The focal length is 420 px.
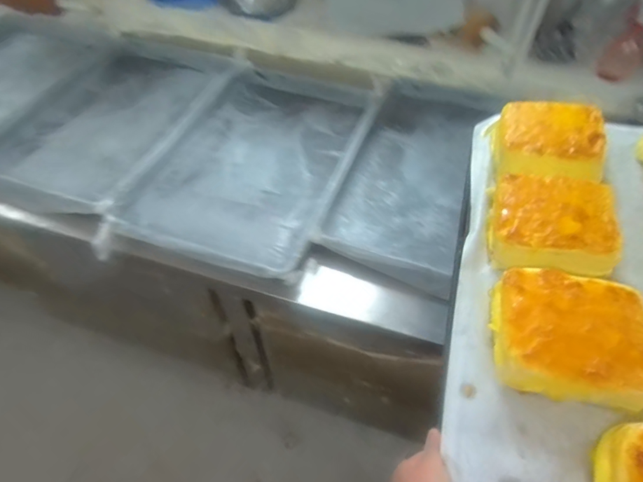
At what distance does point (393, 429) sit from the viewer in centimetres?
106.3

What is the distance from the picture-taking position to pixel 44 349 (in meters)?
1.385

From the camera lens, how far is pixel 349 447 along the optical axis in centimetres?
114.3

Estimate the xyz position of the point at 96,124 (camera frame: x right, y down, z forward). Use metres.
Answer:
(-0.519, -0.269, 0.978)

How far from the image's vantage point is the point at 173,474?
117.6cm

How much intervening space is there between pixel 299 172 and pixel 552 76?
63.5 cm

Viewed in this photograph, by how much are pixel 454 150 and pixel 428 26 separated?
0.366 m

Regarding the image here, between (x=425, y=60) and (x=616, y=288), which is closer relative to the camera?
(x=616, y=288)

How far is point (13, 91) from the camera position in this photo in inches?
38.91

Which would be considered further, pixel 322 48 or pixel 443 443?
pixel 322 48

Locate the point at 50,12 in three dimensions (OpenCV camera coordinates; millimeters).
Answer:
(-757, -639, 1186)

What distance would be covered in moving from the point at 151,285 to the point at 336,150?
488mm

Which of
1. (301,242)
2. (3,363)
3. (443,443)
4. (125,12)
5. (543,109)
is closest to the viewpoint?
(443,443)

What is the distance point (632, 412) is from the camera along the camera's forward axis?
0.382 metres

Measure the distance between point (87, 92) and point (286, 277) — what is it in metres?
0.717

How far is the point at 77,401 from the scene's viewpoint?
4.216 ft

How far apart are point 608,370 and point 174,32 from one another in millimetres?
1252

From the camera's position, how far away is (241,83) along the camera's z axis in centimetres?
103.5

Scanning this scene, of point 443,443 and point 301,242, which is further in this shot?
point 301,242

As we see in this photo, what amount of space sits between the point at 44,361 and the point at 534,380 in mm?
1483

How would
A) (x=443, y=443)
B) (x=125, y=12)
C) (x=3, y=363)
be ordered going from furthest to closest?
(x=3, y=363)
(x=125, y=12)
(x=443, y=443)

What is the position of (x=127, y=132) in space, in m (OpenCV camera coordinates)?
(-0.441, -0.246, 0.966)

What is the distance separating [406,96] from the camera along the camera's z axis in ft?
3.423
